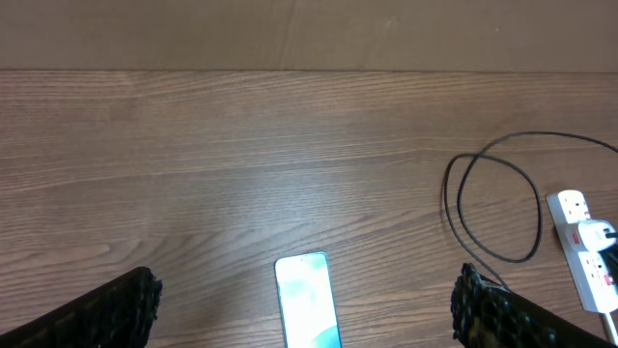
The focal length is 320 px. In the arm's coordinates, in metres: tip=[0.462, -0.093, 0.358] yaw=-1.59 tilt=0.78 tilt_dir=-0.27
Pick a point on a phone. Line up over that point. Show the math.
Phone: pixel (301, 271)
Spot straight below the gripper: (244, 270)
Error right in the picture ~ 0.079 m
Error up in the picture ~ 0.002 m
Picture right, in the arm's axes = (cos(yaw), sin(yaw)) = (cos(-1.59), sin(-1.59)) = (-0.019, -1.000)
Picture up, in the arm's axes = (-sin(yaw), cos(yaw)) = (1.000, -0.019)
Move = error right * picture right + error up * picture up = 0.079 * (-0.019, -1.000) + 0.002 * (1.000, -0.019) = (0.000, -0.079) m
New position = tip + move = (0.462, -0.093) + (0.000, -0.079) = (0.462, -0.172) m
Distance to move = sqrt(0.000**2 + (-0.079)**2) = 0.079 m
Lined up to begin with (within 0.02 m)? 0.079 >= 0.02, so no
